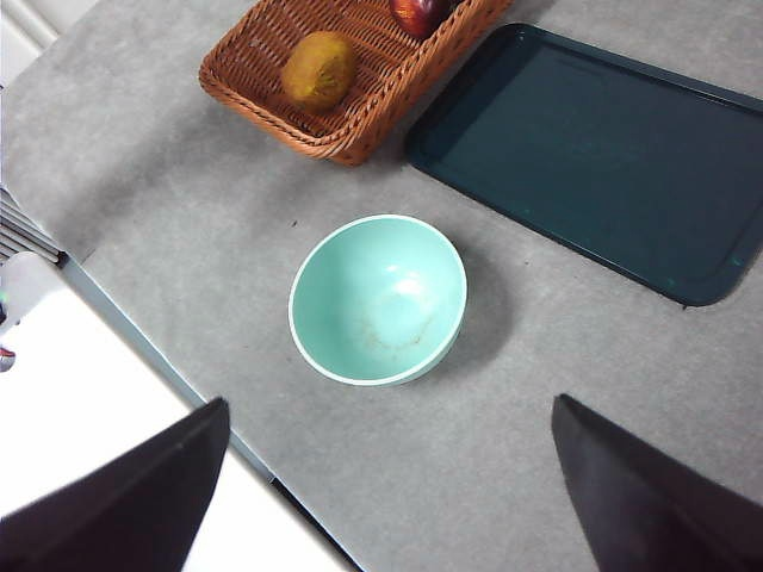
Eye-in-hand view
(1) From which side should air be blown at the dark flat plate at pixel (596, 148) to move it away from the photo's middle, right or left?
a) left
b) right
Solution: a)
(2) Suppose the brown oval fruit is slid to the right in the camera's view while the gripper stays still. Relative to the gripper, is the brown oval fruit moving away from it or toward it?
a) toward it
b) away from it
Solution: a)
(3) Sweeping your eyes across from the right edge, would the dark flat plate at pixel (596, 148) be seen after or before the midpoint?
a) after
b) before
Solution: b)
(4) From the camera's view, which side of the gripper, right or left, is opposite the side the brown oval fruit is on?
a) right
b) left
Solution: a)
